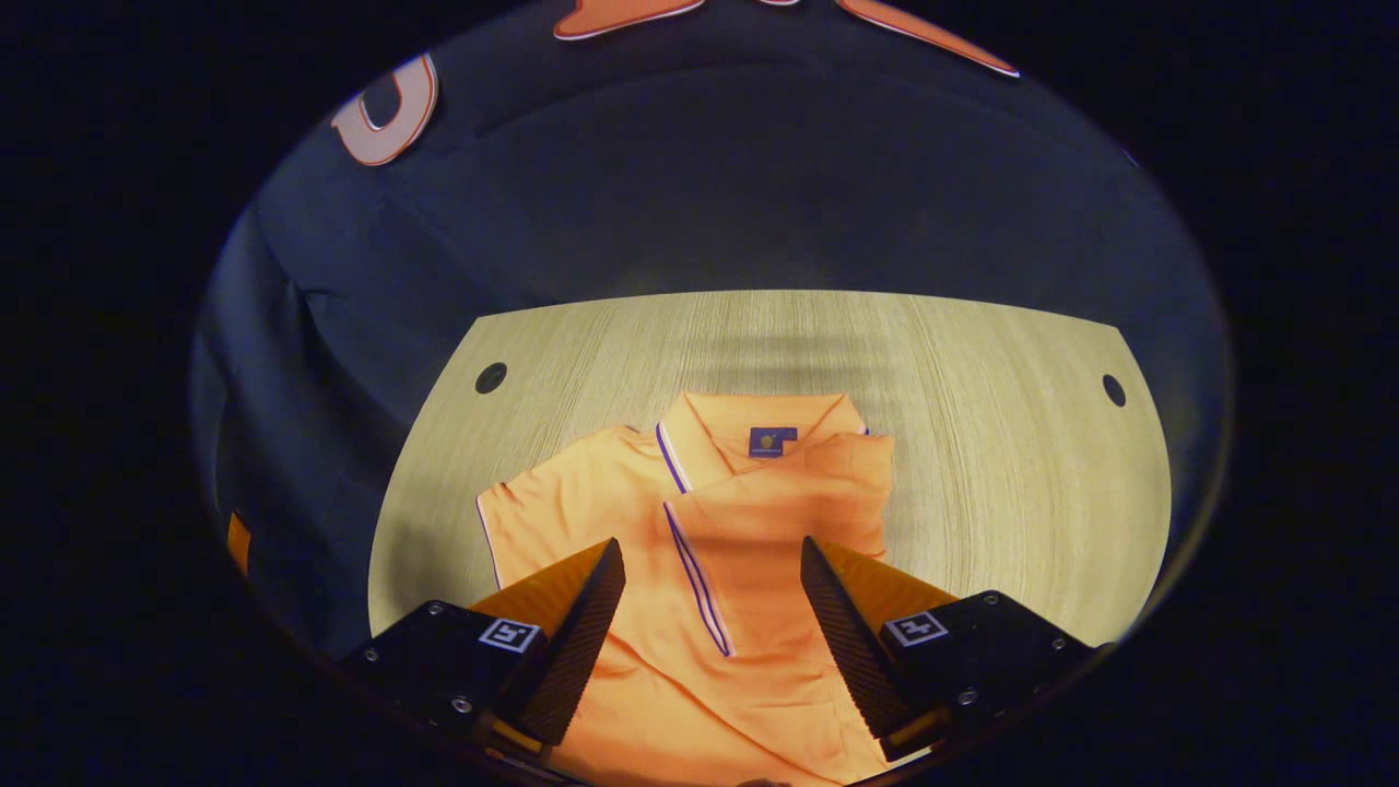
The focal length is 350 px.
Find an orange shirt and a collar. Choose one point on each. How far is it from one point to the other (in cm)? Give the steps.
Orange shirt: pixel (702, 520), depth ≈ 25.8 cm
Collar: pixel (706, 427), depth ≈ 31.1 cm
Difference across the image ≈ 7.8 cm
Depth difference = 31.1 - 25.8 = 5.3 cm
Total distance = √(difference across the image² + depth difference²) = √(7.8² + 5.3²) = 9.4 cm
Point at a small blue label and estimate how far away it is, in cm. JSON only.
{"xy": [765, 435], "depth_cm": 29.8}
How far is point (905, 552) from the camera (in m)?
0.212
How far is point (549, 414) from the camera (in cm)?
35.9
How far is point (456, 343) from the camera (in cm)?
49.3
